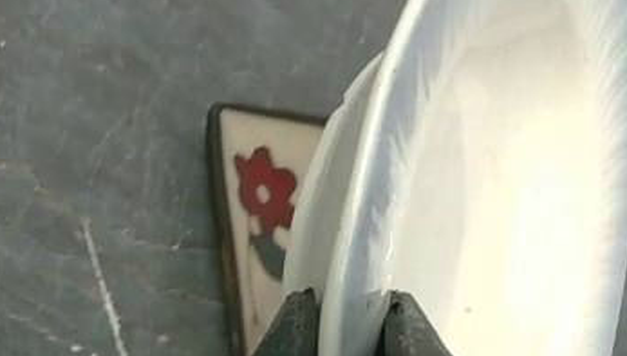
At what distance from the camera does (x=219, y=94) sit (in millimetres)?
372

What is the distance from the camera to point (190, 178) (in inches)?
13.51

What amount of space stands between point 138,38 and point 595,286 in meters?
0.225

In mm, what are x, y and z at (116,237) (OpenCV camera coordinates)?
(-77, 24, 311)

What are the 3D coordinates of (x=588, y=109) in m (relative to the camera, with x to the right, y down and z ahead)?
(0.079, -0.019, 0.220)

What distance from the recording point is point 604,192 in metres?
0.228

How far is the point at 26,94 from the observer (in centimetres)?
31.1

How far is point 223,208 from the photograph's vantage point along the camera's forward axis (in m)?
0.325

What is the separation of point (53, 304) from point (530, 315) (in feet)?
0.557

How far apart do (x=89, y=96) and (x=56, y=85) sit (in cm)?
1.3

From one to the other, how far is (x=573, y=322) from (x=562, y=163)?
4.8cm

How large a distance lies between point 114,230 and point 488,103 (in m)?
0.174

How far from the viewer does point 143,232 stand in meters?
0.319

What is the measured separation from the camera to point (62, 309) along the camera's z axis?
0.287 m

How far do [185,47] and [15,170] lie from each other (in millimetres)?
106

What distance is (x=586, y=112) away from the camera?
8.65 inches

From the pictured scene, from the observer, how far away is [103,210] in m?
0.313

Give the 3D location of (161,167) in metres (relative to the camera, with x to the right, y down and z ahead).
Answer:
(-0.064, -0.004, 0.336)
